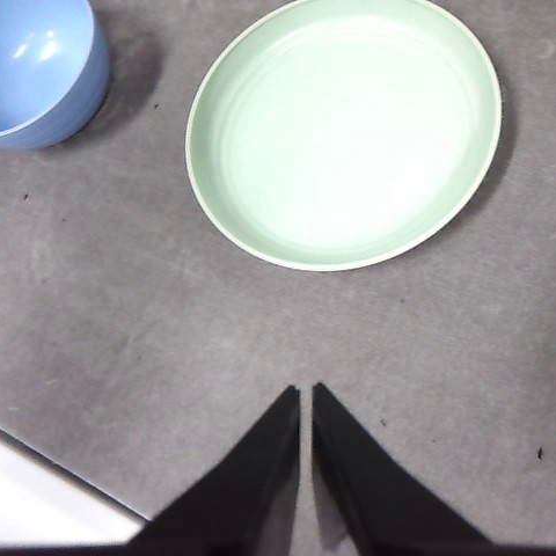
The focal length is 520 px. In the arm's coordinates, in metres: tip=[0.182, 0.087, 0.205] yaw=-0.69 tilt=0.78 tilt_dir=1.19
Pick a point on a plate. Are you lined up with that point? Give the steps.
Plate: at (343, 130)
Going straight down, the gripper lands at: (397, 446)
Offset right in the image: about -0.024 m
Offset up in the image: about 0.206 m
Image right, in the arm's axes = (cos(yaw), sin(yaw)) = (cos(-0.69), sin(-0.69)) = (0.771, -0.637)
Image up, in the arm's axes = (-sin(yaw), cos(yaw)) = (0.637, 0.771)
Move = offset right * image right + offset up * image up = -0.024 * (0.771, -0.637) + 0.206 * (0.637, 0.771) = (0.113, 0.174) m
New position = tip + move = (0.182, 0.087) + (0.113, 0.174) = (0.295, 0.261) m
Length of the move = sqrt(0.113^2 + 0.174^2) = 0.207 m
Lined up (within 0.02 m)? 0.207 >= 0.02, so no
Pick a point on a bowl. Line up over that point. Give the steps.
Bowl: at (22, 70)
Going straight down, the gripper lands at: (397, 446)
Offset right in the image: about -0.285 m
Offset up in the image: about 0.295 m
Image right, in the arm's axes = (cos(yaw), sin(yaw)) = (cos(-0.69), sin(-0.69)) = (0.771, -0.637)
Image up, in the arm's axes = (-sin(yaw), cos(yaw)) = (0.637, 0.771)
Move = offset right * image right + offset up * image up = -0.285 * (0.771, -0.637) + 0.295 * (0.637, 0.771) = (-0.032, 0.409) m
New position = tip + move = (0.182, 0.087) + (-0.032, 0.409) = (0.150, 0.496) m
Length of the move = sqrt((-0.032)^2 + 0.409^2) = 0.410 m
Lined up to begin with (within 0.02 m)? 0.410 >= 0.02, so no
